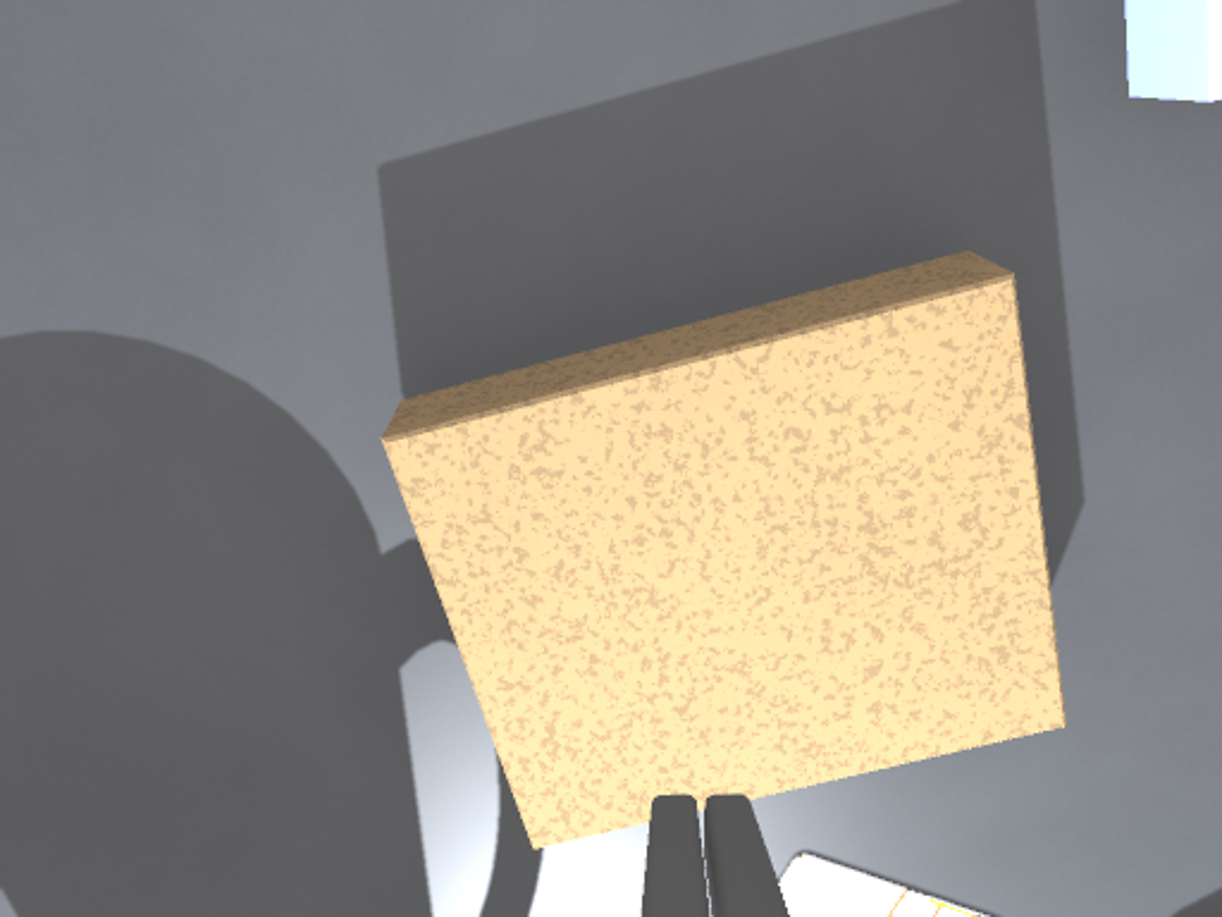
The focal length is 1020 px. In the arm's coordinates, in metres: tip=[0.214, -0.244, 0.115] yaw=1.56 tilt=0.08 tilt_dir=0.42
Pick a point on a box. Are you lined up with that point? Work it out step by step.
Box: pixel (745, 548)
Spot straight below the gripper: (661, 585)
Offset right in the picture ≈ 0.016 m
Offset up in the picture ≈ 0.007 m
Picture right, in the arm's axes = (cos(yaw), sin(yaw)) = (cos(1.56), sin(1.56)) = (0.011, 1.000)
Picture up, in the arm's axes = (-sin(yaw), cos(yaw)) = (-1.000, 0.011)
Move = offset right × picture right + offset up × picture up = 0.016 × (0.011, 1.000) + 0.007 × (-1.000, 0.011) = (-0.007, 0.016) m
Goal = tip + move = (0.214, -0.244) + (-0.007, 0.016) = (0.207, -0.228) m
Length of the move = √((-0.007)² + 0.016²) = 0.017 m
Lined up (within 0.02 m)? 0.017 < 0.02, so yes
